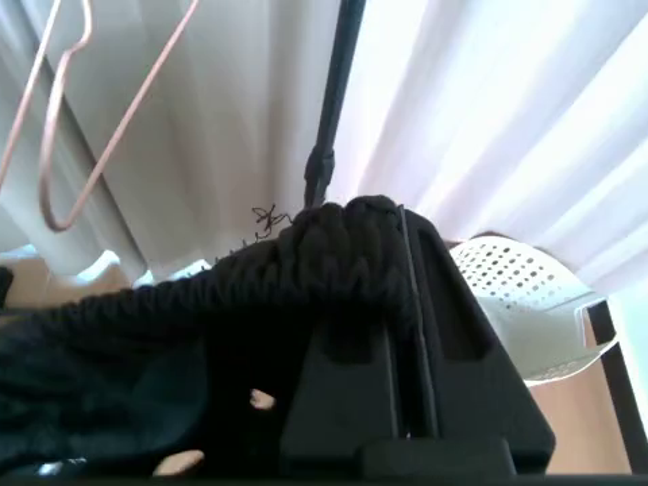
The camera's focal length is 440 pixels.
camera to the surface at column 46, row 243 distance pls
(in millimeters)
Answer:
approx. 1075 millimeters
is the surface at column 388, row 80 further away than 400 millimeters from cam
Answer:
yes
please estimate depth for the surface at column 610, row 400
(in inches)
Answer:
approx. 50.1 inches
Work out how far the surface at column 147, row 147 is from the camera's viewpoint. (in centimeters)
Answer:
approx. 81.9 centimeters
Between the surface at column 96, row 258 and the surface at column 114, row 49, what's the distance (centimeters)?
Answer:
approx. 74.5 centimeters
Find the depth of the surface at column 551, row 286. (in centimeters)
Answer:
approx. 114.7 centimeters
